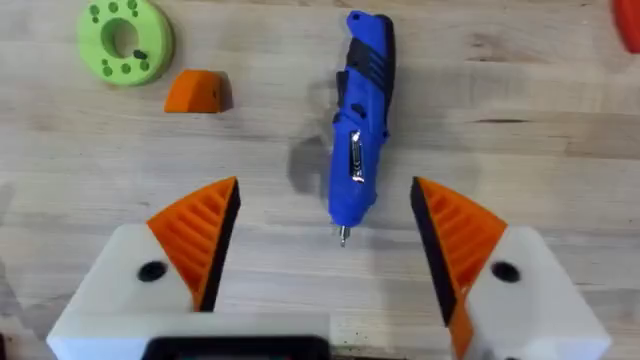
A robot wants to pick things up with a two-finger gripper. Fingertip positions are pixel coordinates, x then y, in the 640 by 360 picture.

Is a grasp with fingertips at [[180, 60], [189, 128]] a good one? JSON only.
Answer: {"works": true}

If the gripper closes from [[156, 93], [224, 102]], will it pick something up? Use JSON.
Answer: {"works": true}

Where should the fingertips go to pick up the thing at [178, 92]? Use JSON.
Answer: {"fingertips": [[159, 126], [218, 58]]}

